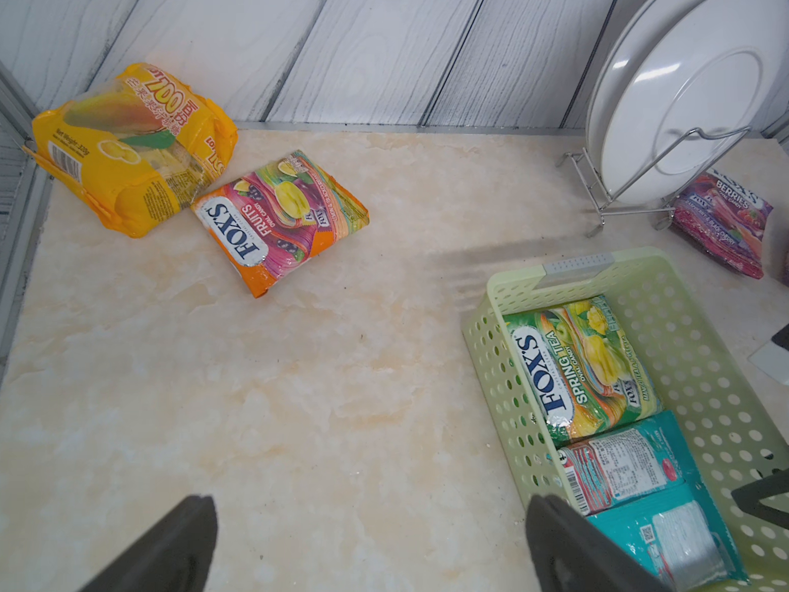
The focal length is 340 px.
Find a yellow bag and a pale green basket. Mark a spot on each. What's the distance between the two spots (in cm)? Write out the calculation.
Yellow bag: pixel (138, 144), depth ≈ 34.6 cm
Pale green basket: pixel (737, 442), depth ≈ 29.2 cm
Difference in the image plane ≈ 61.1 cm
Depth difference = 34.6 - 29.2 = 5.4 cm
Distance = √(difference in the image plane² + depth difference²) = √(61.1² + 5.4²) = 61.3 cm
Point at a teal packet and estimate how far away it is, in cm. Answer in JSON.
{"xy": [622, 465], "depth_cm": 30.1}
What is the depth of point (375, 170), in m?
0.445
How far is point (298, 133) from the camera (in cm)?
45.1
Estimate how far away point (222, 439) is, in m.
0.298
